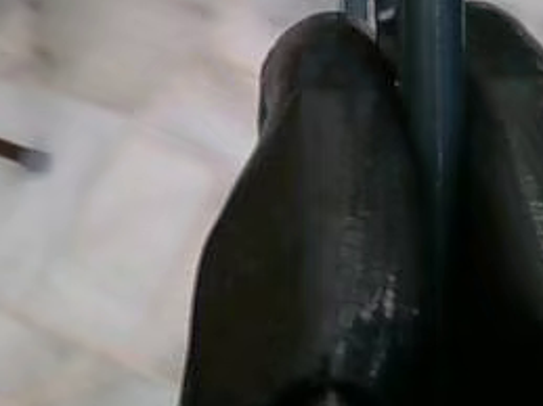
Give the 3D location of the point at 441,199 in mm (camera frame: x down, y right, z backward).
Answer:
(0, 13, -68)

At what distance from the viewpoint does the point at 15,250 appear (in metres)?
0.964

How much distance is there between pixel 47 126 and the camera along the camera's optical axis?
106.7 centimetres

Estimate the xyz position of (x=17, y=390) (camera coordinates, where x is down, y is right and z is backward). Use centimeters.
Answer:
(18.2, -25.1, -87.2)

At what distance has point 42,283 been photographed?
934mm

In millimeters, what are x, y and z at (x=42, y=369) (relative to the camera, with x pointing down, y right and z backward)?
(164, -229, -880)

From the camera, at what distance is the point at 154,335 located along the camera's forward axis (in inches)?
34.59

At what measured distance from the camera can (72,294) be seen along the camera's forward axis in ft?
3.016

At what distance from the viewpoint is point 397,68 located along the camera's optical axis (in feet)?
0.237

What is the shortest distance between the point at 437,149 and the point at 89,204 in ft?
3.092

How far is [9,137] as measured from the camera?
1069 mm

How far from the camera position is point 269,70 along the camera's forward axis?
8.1cm

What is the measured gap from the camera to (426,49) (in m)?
0.068
